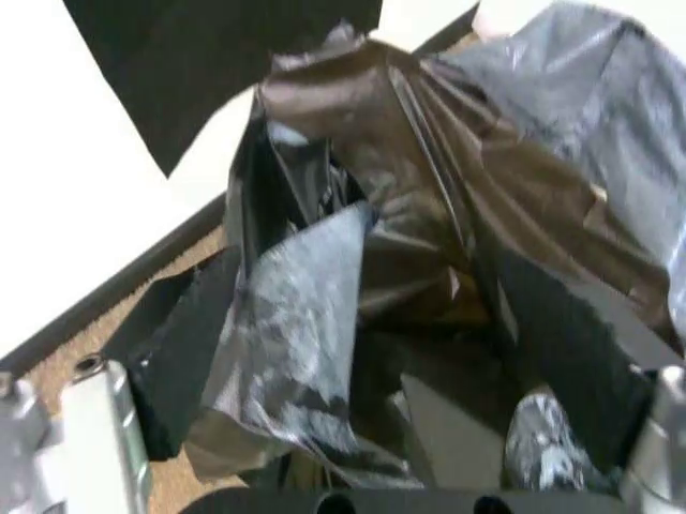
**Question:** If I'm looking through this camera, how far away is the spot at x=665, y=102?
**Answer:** 6.3 inches from the camera.

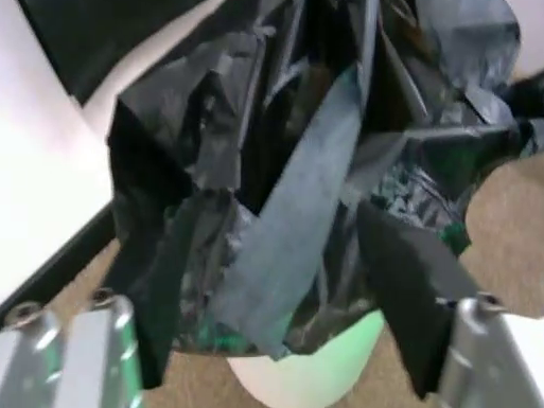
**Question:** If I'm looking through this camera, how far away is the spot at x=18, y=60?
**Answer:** 15.3 inches from the camera.

